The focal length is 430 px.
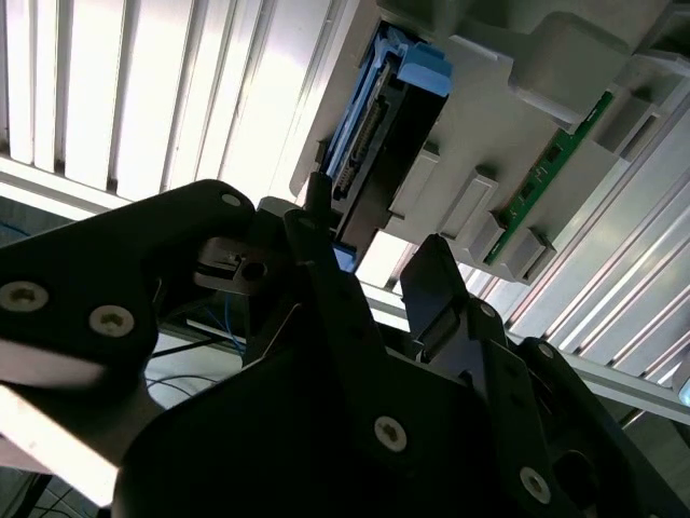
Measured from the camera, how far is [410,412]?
0.231 ft

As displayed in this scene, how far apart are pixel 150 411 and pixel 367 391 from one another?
35 millimetres

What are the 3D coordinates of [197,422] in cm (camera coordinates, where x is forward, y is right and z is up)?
(6.3, -2.2, -2.4)

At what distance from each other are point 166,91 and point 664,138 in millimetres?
347

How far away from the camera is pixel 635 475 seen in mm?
88

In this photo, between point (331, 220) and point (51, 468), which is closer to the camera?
point (51, 468)

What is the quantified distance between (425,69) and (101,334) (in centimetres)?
11.0

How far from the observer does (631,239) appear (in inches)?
13.28

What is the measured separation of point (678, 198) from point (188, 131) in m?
0.367

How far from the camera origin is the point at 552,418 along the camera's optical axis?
107mm

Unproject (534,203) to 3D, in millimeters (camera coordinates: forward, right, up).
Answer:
(286, 128, 36)

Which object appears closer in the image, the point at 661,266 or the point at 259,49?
the point at 259,49

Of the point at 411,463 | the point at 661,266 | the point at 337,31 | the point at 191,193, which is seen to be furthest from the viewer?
the point at 661,266

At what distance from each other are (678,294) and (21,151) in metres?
0.545

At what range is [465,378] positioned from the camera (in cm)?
9.8

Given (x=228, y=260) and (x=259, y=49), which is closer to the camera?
(x=228, y=260)

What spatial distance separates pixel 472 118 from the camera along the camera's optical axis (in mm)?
284

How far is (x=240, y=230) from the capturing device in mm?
107

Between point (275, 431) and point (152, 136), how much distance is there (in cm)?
29.7

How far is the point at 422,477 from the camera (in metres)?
0.066

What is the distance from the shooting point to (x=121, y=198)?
1.102 feet

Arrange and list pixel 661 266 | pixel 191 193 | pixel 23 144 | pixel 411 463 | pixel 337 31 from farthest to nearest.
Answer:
pixel 661 266 > pixel 23 144 > pixel 337 31 > pixel 191 193 > pixel 411 463

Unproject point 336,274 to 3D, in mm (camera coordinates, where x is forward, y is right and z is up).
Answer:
(96, -2, -4)
